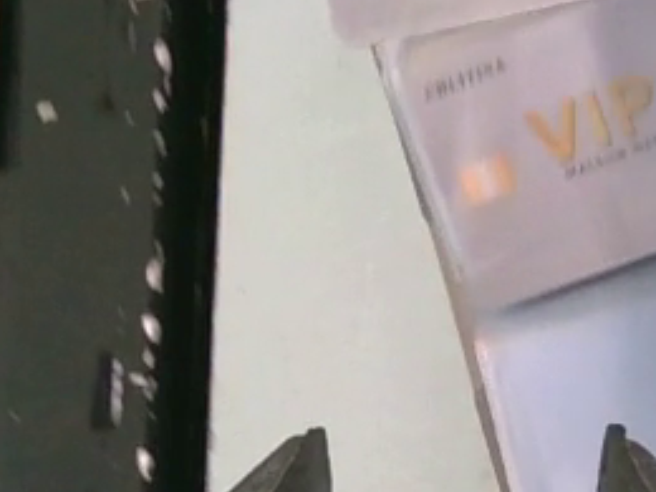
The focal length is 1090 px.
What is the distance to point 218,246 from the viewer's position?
0.28 metres

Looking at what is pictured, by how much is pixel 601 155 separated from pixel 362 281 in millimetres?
66

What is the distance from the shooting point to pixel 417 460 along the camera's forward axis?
254mm

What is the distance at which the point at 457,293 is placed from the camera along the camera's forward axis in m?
0.25

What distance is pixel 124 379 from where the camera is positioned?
27.6 cm

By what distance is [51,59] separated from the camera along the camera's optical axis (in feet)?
0.95

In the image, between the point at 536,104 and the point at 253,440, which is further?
the point at 253,440

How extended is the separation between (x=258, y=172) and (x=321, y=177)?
0.053 ft

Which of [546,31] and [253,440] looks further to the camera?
[253,440]

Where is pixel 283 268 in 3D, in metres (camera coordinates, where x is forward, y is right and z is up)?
(0.268, -0.010, -0.006)

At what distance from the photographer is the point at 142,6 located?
283 mm

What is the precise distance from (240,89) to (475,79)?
0.07m

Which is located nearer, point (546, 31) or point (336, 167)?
point (546, 31)

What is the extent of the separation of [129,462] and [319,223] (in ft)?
0.25

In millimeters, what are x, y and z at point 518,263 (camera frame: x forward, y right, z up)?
(235, 42, -4)

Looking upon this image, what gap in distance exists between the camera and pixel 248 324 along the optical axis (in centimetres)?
26.9

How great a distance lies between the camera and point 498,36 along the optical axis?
231 millimetres

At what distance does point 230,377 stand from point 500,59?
101 mm

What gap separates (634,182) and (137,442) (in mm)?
136

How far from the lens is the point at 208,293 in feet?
0.91

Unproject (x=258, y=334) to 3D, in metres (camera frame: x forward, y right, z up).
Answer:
(0.269, -0.016, -0.022)
